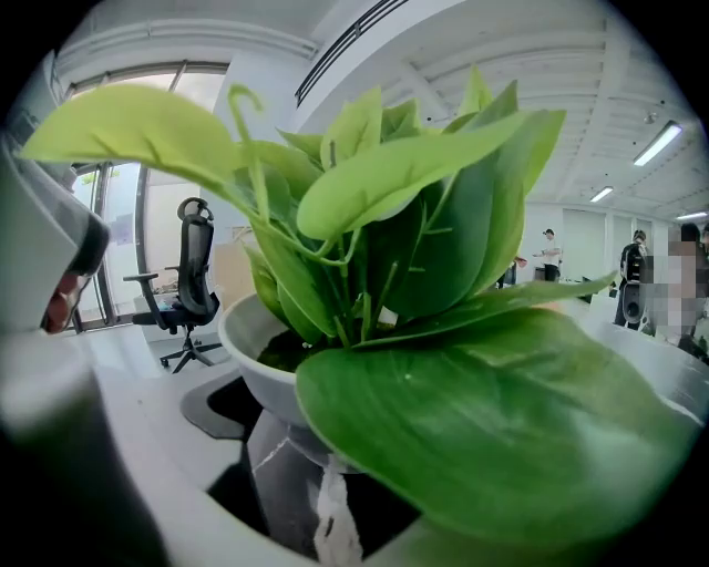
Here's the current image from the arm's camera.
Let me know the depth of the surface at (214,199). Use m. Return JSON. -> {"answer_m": 1.787}
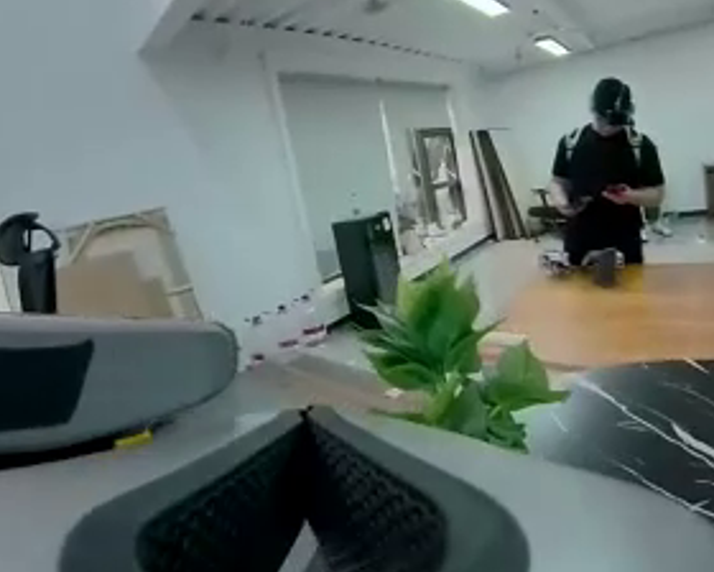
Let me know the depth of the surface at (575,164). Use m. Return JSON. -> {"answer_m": 1.752}
